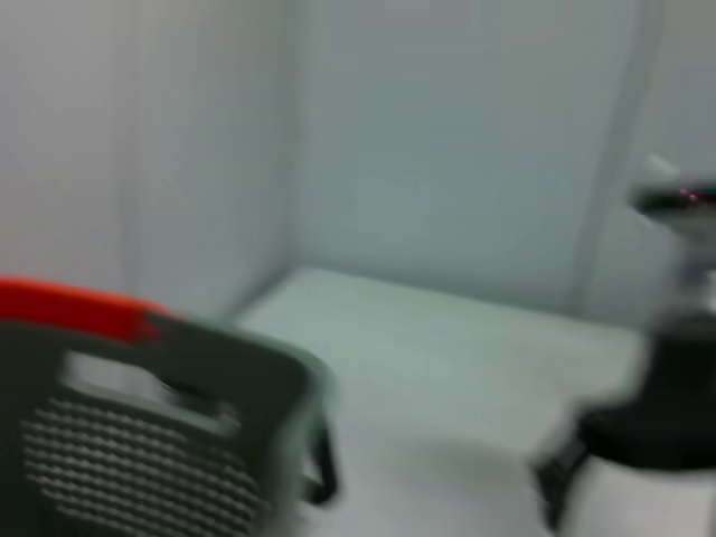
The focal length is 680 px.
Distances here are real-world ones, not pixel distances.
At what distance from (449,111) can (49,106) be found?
1.684ft

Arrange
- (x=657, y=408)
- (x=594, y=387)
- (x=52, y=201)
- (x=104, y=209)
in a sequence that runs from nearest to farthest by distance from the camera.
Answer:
(x=657, y=408), (x=52, y=201), (x=104, y=209), (x=594, y=387)

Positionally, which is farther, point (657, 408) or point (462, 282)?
point (462, 282)

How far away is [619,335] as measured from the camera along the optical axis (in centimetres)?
82.0

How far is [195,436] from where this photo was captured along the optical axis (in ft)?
1.28

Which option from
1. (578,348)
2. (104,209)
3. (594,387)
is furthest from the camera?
(578,348)

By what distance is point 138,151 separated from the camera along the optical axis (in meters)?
0.56

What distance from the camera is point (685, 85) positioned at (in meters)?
0.77

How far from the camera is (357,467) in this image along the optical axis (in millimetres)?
563

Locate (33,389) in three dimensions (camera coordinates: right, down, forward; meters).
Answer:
(-0.192, 0.070, 0.416)

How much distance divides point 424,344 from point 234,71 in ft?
1.17

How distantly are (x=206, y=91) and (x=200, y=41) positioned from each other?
4.5 centimetres

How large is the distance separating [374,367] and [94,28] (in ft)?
1.34

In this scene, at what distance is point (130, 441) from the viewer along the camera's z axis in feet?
1.34

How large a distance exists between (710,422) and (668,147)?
0.53 metres

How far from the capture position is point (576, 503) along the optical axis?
53.7 centimetres

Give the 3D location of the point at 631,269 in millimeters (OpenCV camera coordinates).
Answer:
(354, -6, 868)

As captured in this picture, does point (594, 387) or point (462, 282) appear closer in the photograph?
point (594, 387)

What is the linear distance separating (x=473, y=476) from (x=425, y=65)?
502 millimetres

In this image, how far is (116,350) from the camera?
0.39 meters

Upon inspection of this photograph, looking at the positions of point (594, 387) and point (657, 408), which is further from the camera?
point (594, 387)

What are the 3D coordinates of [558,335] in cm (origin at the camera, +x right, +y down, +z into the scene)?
(24.6, 7.3, 81.1)

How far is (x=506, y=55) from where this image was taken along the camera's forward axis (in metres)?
0.81
